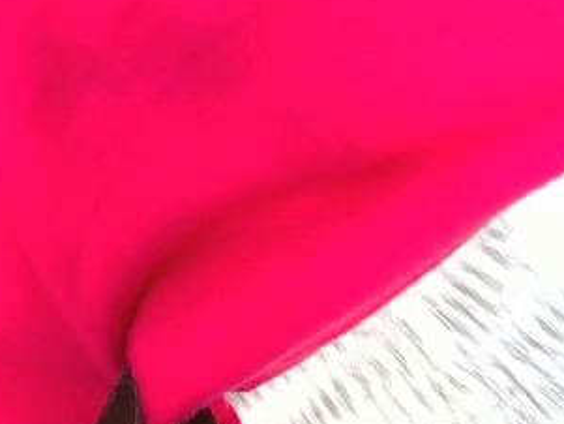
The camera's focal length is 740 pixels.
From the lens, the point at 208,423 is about 111 mm away.
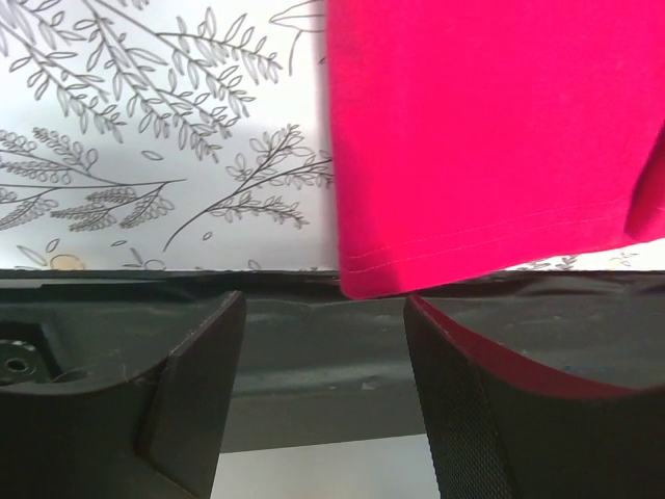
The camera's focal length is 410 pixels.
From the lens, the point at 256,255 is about 155 mm away.
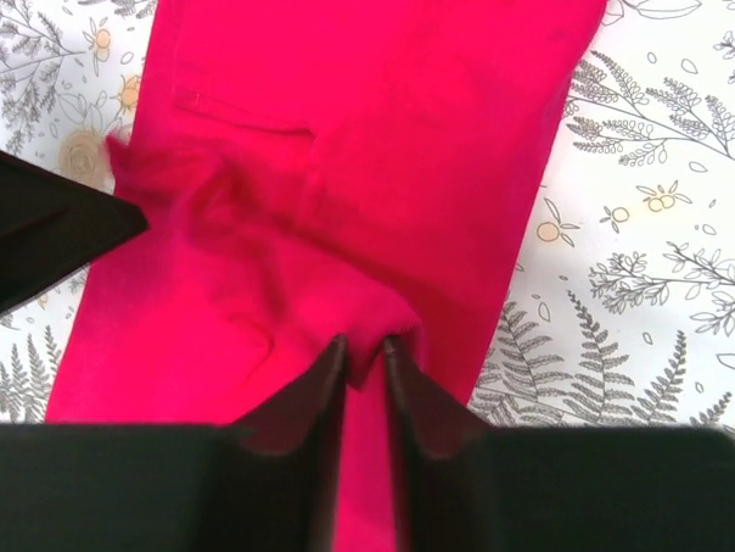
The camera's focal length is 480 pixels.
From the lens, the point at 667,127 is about 179 mm away.
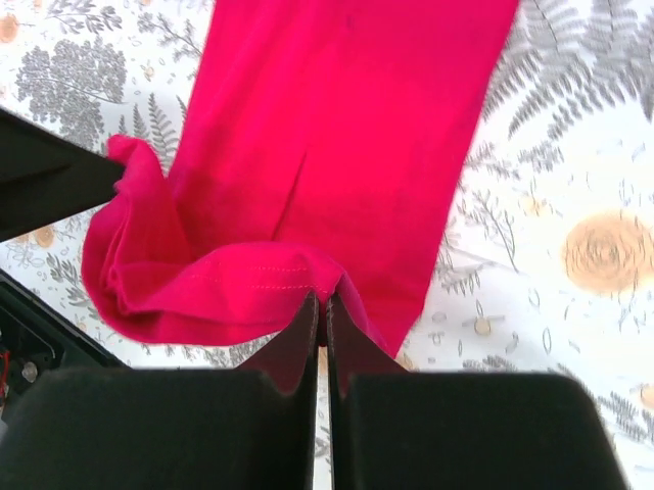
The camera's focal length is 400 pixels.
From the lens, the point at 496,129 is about 236 mm away.
